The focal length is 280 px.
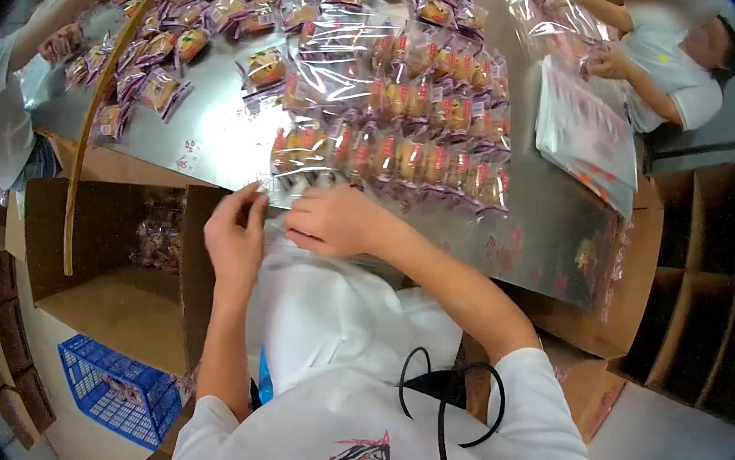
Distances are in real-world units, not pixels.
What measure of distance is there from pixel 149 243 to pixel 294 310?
822 millimetres

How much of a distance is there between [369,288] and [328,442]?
0.29m

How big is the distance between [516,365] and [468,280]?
0.414 ft

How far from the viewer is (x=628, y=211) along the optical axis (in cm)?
48.4

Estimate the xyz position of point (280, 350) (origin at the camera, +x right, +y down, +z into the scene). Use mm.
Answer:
(-157, 215, 452)

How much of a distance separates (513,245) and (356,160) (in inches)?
12.72

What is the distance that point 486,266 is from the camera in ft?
1.47

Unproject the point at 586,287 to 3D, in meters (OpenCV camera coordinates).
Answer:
(0.515, 0.133, 0.496)

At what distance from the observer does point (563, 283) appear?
484 millimetres

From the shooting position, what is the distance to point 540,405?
7.89 inches

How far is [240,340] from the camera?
32.6cm

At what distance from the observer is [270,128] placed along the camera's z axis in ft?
1.25

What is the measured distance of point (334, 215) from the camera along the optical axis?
1.033ft

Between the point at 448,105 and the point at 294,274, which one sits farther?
the point at 294,274

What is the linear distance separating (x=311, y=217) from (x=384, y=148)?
0.13 metres

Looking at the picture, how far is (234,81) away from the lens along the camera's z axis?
1.203 ft

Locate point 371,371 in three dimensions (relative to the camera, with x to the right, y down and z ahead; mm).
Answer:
(7, 243, 441)

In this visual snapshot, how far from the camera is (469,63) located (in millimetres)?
367

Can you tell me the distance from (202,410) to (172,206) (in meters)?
0.84
